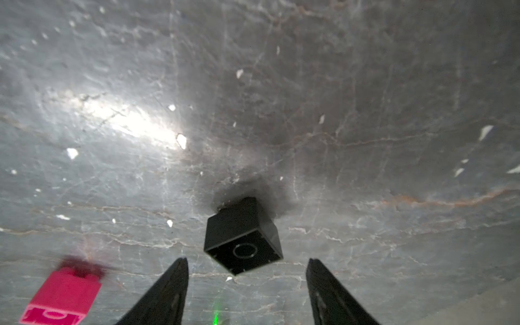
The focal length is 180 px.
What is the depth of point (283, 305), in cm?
20.5
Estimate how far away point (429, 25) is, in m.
0.067
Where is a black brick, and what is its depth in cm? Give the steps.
Position in the image: (243, 236)
Endpoints: (228, 204), (250, 269)
Apparent size = sqrt((250 - 228)^2 + (269 - 204)^2) = 69 px
Actual size: about 3.8 cm
Distance = focal length * actual size / apparent size = 180 * 3.8 / 69 = 9.9 cm
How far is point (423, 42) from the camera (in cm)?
7.0
